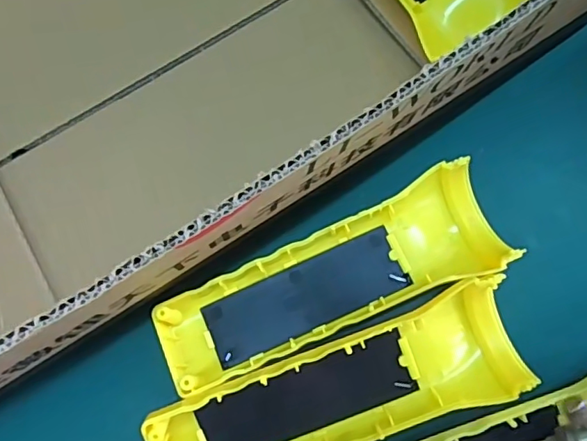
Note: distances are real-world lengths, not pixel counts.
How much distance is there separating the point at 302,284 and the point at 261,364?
41 millimetres

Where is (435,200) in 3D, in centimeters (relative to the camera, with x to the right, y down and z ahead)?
(6.7, -0.9, 25.3)

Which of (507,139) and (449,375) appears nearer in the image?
(449,375)

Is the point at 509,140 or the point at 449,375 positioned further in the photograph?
the point at 509,140

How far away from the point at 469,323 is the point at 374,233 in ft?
0.19

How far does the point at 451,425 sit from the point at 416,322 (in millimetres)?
42

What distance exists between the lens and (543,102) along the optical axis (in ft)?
0.88

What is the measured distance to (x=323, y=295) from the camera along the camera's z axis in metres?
0.24

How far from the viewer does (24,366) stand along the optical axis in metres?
0.20

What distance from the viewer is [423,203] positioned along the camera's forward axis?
0.829 ft

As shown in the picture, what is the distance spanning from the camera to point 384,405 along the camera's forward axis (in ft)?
0.74

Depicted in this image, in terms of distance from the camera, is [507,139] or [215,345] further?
[507,139]

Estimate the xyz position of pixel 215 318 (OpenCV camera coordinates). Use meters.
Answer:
(-0.035, 0.045, 0.243)

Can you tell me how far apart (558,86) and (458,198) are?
0.08m

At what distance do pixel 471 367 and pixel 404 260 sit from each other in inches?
2.14

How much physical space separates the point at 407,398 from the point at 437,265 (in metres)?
0.06

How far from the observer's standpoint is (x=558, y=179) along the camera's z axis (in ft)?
0.86

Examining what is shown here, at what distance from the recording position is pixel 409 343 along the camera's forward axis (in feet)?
0.74

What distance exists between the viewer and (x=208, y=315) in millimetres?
244

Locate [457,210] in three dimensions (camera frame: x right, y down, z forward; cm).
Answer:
(7.7, -0.5, 25.1)

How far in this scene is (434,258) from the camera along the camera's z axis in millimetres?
242
